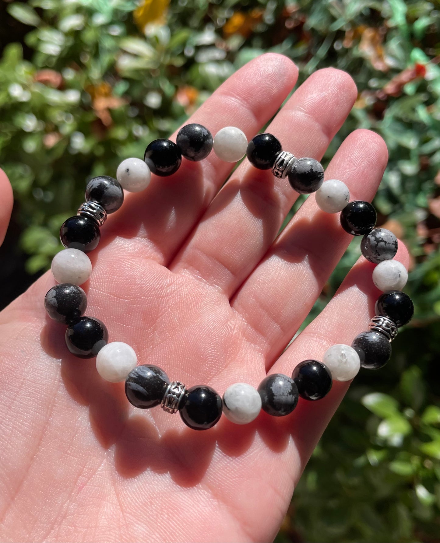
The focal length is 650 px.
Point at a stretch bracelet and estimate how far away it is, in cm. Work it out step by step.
Position in the image: (272, 384)
Edges: (52, 267), (411, 303)
Size in the image = sqrt((411 - 52)^2 + (303 - 267)^2) = 361 px
Physical size: about 7.0 cm
Depth = focal length * physical size / size in the image = 650 * 7.0 / 361 = 12.6 cm
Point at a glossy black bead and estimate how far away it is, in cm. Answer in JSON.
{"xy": [201, 408], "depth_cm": 11.5}
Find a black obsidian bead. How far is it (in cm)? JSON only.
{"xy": [146, 386], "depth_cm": 11.6}
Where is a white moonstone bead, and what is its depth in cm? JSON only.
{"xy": [115, 361], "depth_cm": 11.9}
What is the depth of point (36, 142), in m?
0.151
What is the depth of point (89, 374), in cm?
12.3
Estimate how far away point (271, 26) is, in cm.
16.4
